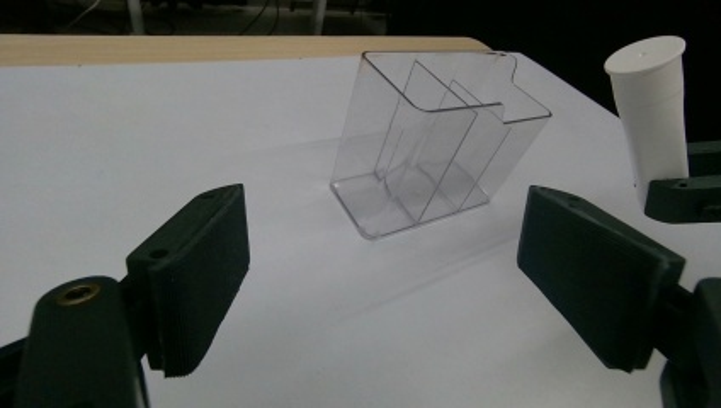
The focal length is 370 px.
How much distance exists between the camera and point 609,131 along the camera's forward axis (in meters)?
0.471

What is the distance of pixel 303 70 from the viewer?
0.385m

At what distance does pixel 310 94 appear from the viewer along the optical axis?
0.356m

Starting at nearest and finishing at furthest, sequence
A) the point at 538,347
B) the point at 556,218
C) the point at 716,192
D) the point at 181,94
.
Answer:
the point at 556,218, the point at 716,192, the point at 538,347, the point at 181,94

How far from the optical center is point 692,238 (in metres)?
0.343

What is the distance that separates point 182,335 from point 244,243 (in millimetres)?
32

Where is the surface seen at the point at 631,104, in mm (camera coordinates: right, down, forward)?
(121, -44, 162)

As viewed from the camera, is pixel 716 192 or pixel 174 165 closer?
pixel 716 192

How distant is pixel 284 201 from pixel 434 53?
0.138 m

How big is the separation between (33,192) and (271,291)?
5.89 inches

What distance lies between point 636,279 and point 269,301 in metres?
0.166

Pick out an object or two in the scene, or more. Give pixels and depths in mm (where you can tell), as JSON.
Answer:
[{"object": "clear divided container", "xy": [437, 141]}, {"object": "white table", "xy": [128, 145], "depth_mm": 253}, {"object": "white tube", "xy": [650, 106], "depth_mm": 158}]

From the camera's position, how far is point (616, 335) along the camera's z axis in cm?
7.5

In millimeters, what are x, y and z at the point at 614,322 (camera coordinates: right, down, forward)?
(53, 25, 76)

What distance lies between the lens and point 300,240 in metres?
0.231

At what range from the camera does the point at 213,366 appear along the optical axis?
16.8cm

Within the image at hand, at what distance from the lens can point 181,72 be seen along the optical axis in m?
0.330

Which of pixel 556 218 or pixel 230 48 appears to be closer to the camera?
pixel 556 218
